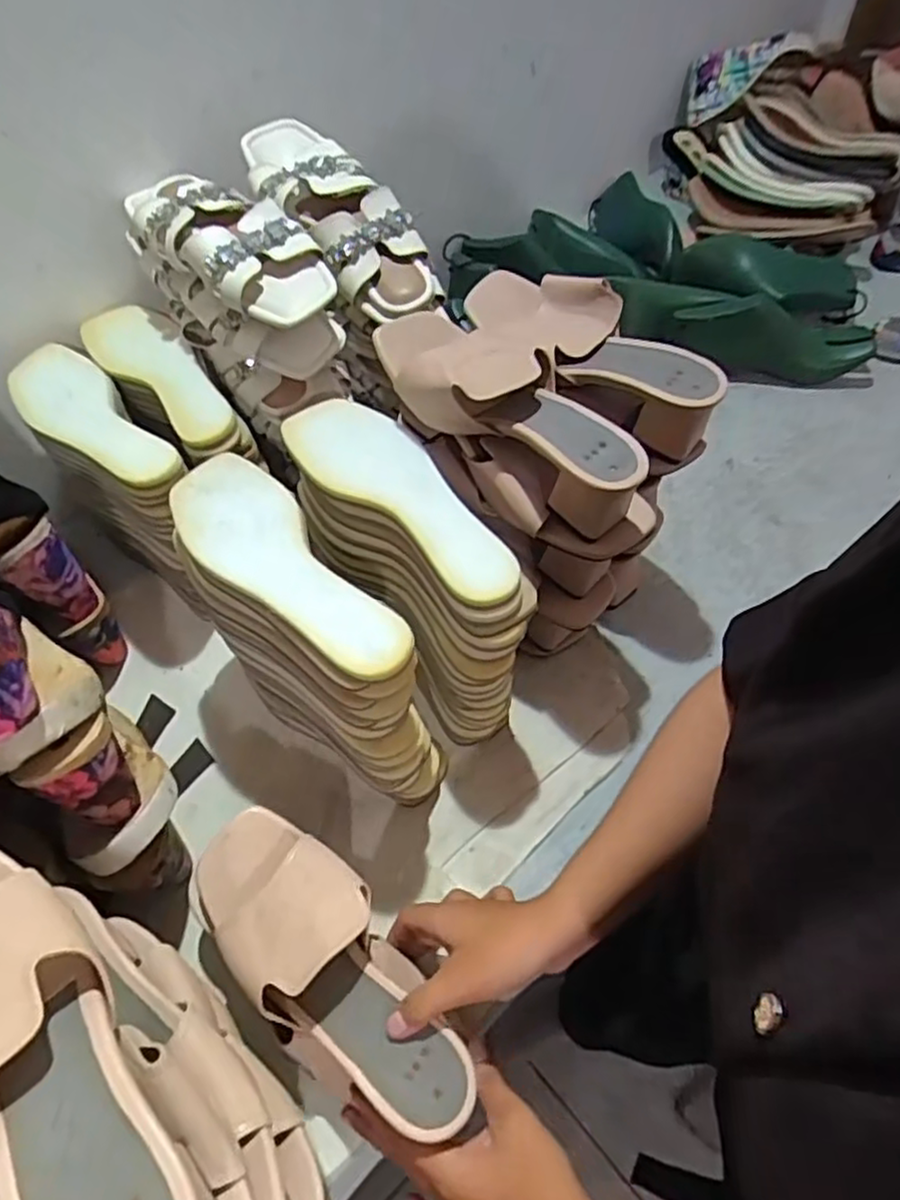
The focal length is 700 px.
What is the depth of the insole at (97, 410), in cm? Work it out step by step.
Edges: (28, 355), (151, 486)
Actual size ≈ 15.8 cm
Apparent size = √((151 − 28)² + (486 − 355)²) = 180 px
Depth = focal length × actual size / apparent size = 700 × 15.8 / 180 = 61.4 cm
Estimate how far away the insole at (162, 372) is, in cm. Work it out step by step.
Edges: (94, 316), (230, 447)
Actual size ≈ 17.7 cm
Apparent size = √((230 − 94)² + (447 − 316)²) = 189 px
Depth = focal length × actual size / apparent size = 700 × 17.7 / 189 = 65.6 cm
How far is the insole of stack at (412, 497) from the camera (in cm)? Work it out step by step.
Edges: (299, 411), (519, 583)
Actual size ≈ 20.8 cm
Apparent size = √((519 − 299)² + (583 − 411)²) = 279 px
Depth = focal length × actual size / apparent size = 700 × 20.8 / 279 = 52.2 cm
